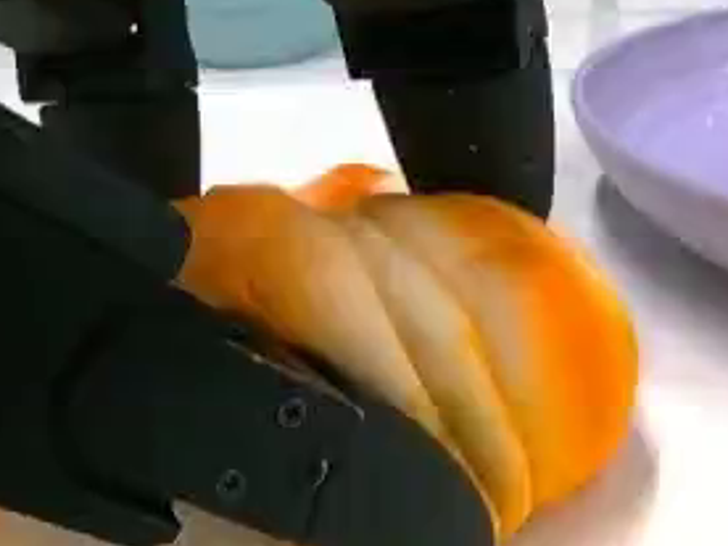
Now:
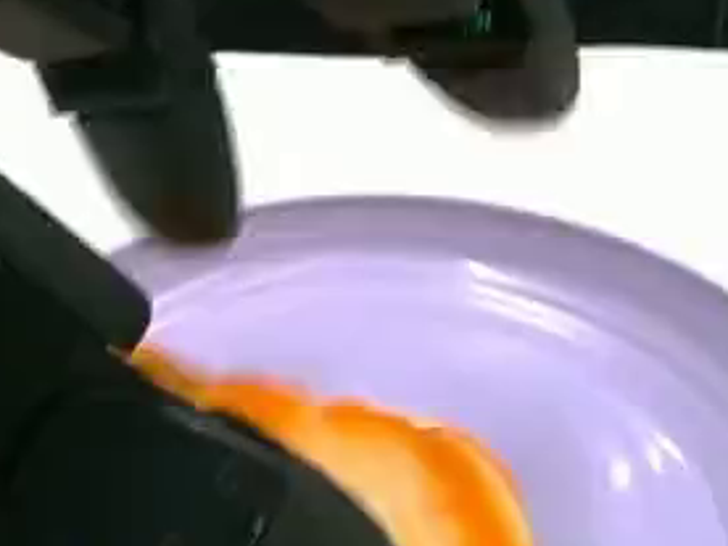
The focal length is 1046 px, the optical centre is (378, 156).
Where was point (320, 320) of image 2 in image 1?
out of view
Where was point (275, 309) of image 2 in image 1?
out of view
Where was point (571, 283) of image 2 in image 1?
out of view
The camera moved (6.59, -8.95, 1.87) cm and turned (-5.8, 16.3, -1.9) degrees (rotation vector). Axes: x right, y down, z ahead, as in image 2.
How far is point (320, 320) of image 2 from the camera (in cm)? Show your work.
Same point in image 1: out of view, so can't triangulate
Depth by eye ≈ 28.7 cm
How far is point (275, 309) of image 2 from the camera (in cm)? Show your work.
Same point in image 1: out of view, so can't triangulate
Depth by eye ≈ 28.7 cm
